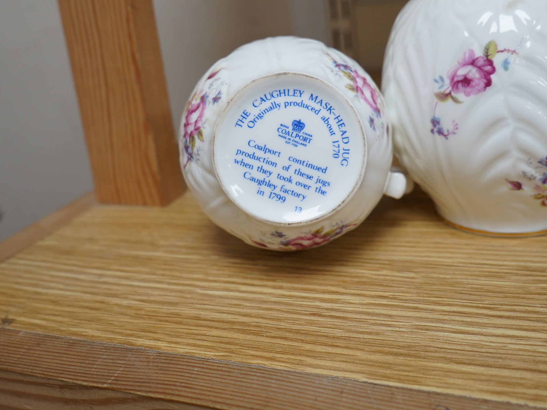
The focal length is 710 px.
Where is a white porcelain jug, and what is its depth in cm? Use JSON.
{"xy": [288, 144], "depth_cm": 30.2}
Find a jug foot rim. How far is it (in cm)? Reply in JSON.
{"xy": [513, 234], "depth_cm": 33.5}
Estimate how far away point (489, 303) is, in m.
0.288
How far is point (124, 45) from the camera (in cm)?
40.0
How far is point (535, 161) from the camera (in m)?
0.307
